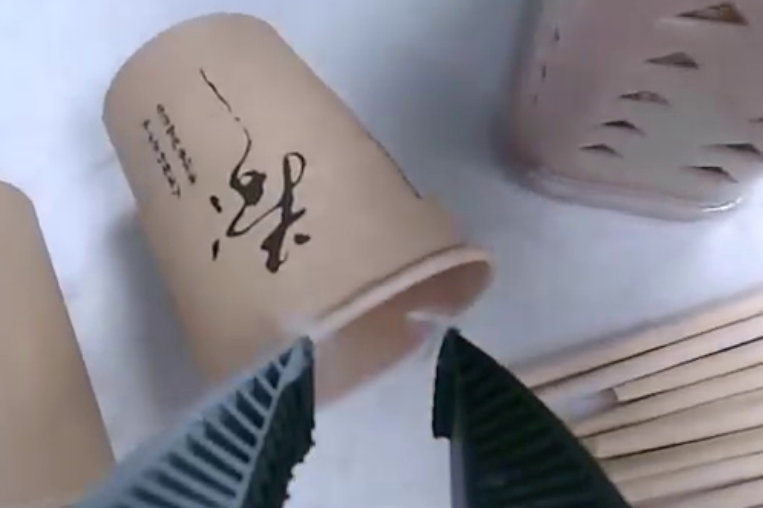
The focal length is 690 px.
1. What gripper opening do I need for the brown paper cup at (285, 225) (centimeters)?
5.6 cm.
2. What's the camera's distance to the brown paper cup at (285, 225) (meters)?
0.134 m.
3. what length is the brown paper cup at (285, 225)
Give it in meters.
0.096 m.
